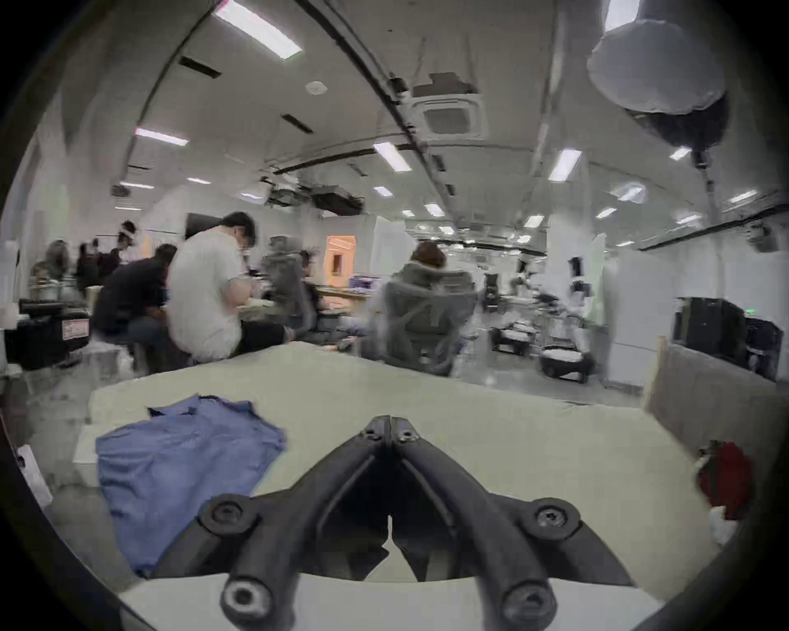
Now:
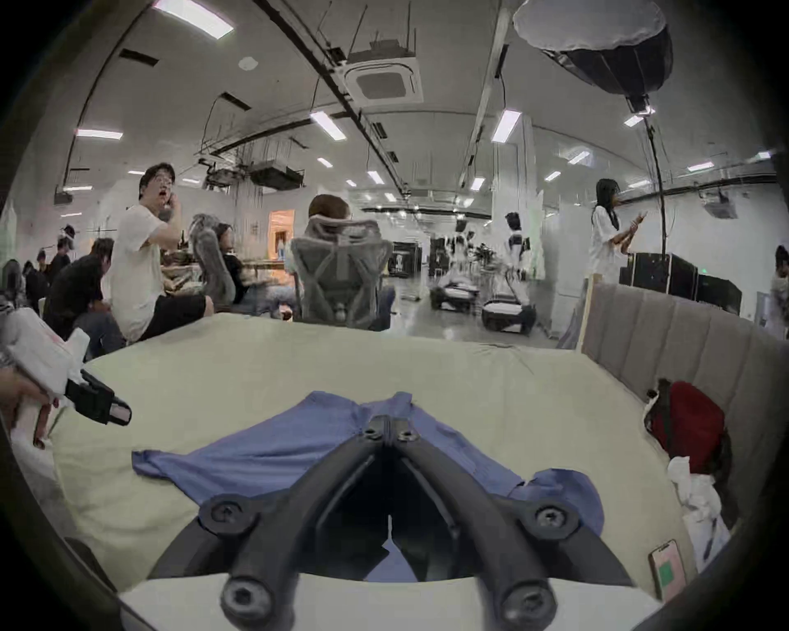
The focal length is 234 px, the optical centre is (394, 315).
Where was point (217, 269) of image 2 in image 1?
[296, 296]
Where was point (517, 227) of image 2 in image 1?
[578, 272]
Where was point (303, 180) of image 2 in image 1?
[363, 207]
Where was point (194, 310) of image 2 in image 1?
[274, 338]
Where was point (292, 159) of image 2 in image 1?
[352, 186]
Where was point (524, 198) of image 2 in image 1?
[579, 238]
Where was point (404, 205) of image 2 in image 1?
[460, 238]
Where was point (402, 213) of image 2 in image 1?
[456, 246]
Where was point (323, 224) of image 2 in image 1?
[420, 271]
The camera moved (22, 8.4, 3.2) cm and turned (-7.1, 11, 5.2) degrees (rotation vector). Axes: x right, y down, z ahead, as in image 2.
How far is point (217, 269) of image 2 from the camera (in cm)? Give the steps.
In image 1: (296, 296)
Lens distortion: too large to triangulate
Estimated depth: about 127.5 cm
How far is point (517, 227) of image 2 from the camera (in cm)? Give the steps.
In image 1: (578, 272)
Lens distortion: too large to triangulate
Estimated depth: about 256.8 cm
